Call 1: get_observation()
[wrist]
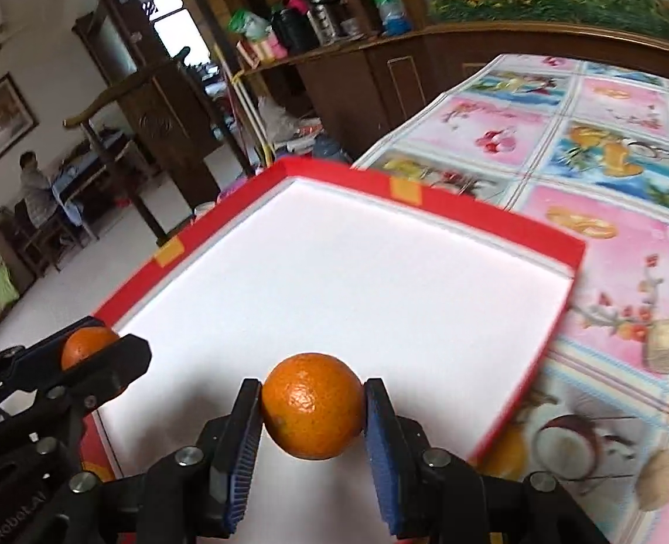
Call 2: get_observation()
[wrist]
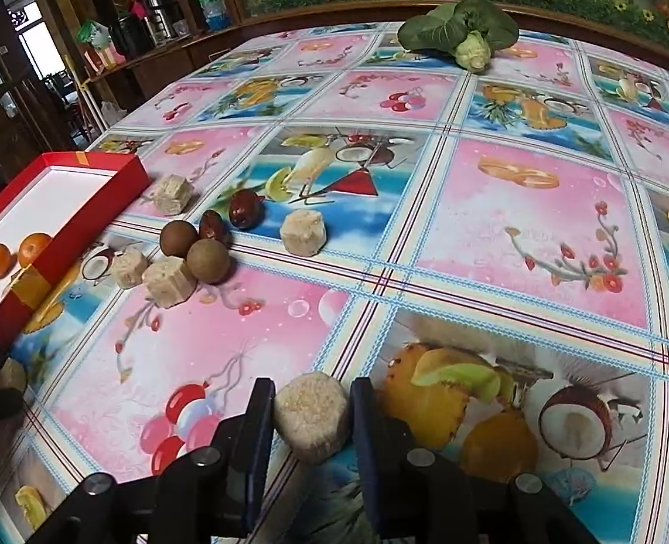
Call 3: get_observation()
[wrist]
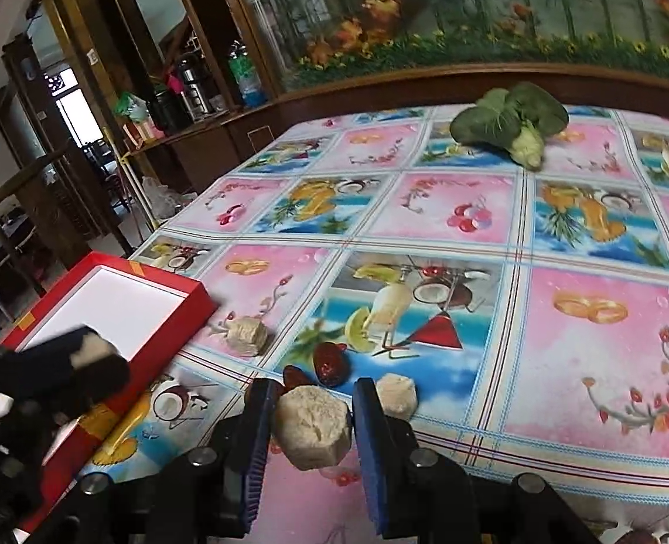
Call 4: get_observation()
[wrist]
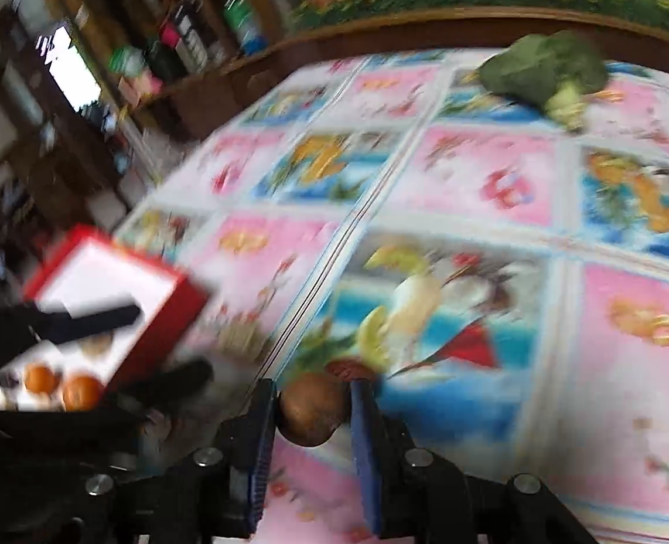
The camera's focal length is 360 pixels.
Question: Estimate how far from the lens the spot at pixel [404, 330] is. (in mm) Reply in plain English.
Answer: Roughly 187 mm from the viewpoint.

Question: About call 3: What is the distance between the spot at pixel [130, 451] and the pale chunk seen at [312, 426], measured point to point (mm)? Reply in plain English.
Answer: The distance is about 177 mm.

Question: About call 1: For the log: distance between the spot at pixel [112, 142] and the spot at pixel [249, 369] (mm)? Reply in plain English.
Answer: Estimated: 3848 mm.

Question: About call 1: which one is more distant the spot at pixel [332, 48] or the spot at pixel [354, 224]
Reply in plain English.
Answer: The spot at pixel [332, 48] lies farther out.

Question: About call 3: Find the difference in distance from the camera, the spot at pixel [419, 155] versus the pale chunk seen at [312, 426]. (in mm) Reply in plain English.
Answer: The spot at pixel [419, 155] is farther by 336 mm.

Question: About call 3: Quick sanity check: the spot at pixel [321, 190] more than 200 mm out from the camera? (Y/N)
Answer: Y

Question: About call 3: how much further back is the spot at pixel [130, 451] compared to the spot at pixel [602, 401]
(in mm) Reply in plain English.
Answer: I'd say 54 mm.

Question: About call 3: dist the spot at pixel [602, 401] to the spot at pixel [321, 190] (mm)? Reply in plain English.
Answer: Around 367 mm.

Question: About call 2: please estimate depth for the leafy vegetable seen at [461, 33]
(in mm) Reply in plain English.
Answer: Estimated at 314 mm.

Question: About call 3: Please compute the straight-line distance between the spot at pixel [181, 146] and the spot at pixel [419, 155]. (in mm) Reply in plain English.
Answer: Around 1543 mm.

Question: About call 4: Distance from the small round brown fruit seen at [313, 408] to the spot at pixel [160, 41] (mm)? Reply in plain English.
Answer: I get 1842 mm.

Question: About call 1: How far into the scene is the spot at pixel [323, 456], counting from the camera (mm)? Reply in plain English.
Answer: Approximately 102 mm.

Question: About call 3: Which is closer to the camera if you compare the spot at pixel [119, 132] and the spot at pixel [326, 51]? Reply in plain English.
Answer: Looks like the spot at pixel [326, 51].

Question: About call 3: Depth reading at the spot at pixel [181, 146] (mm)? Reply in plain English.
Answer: 1619 mm.

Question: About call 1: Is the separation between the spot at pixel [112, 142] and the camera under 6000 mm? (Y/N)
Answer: Y

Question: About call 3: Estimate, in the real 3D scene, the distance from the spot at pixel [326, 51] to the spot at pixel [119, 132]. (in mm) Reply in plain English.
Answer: Looks like 1405 mm.

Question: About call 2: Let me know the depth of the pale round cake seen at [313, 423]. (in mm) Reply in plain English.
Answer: Around 98 mm.

